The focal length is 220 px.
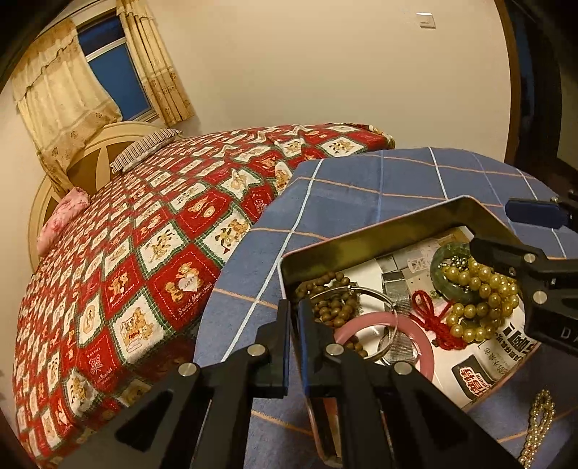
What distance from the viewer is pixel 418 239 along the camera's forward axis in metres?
0.193

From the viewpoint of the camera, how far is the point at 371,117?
3.863ft

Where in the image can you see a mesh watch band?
(396, 292)

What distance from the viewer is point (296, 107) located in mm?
1477

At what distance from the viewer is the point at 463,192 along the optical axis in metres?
0.230

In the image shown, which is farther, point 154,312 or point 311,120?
point 311,120

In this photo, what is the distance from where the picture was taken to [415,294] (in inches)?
5.88

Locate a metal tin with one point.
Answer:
[369,235]

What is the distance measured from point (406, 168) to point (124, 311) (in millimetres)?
460

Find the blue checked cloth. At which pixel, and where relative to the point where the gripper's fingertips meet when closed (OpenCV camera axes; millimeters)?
(361, 188), offset (92, -114, 142)

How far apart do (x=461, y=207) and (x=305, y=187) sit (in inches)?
7.56

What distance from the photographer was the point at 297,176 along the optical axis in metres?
0.302

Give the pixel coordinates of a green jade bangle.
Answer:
[439, 270]

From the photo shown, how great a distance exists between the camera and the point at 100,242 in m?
0.456

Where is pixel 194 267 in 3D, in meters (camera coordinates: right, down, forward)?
(-0.125, 0.025, 0.268)

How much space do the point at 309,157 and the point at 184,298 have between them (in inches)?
12.72

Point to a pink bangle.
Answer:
[383, 320]

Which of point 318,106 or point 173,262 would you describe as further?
point 318,106

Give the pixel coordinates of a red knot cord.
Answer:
(430, 318)

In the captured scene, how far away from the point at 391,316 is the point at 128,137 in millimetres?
2156

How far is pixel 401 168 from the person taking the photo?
287 mm

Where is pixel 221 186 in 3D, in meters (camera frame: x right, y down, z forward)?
(-0.127, -0.113, 0.380)

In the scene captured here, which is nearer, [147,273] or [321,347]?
[321,347]
